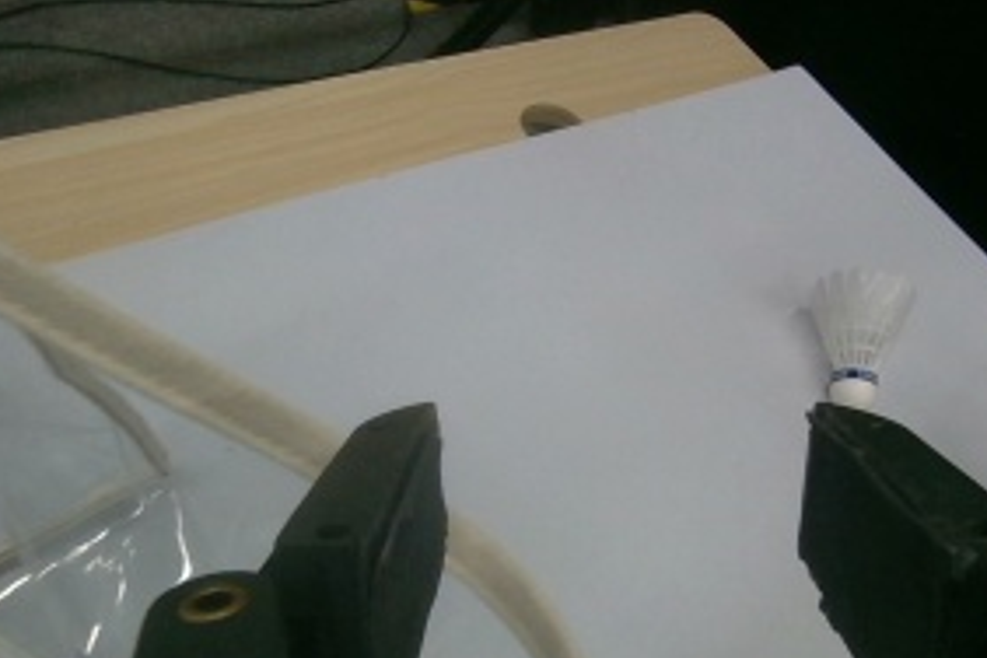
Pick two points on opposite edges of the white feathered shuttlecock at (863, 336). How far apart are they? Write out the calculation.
Actual size: about 4.3 cm
Edge pixels: (816, 321), (889, 345)
Size in pixels = sqrt((889 - 816)^2 + (345 - 321)^2) = 77 px
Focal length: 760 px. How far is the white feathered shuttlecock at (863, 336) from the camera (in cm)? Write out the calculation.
Distance = focal length * actual size / size in pixels = 760 * 4.3 / 77 = 42.4 cm
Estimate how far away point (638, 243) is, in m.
0.470
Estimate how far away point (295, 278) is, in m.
0.381
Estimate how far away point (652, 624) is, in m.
0.352
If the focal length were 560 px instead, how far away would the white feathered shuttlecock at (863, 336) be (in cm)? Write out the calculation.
Distance = focal length * actual size / size in pixels = 560 * 4.3 / 77 = 31.3 cm
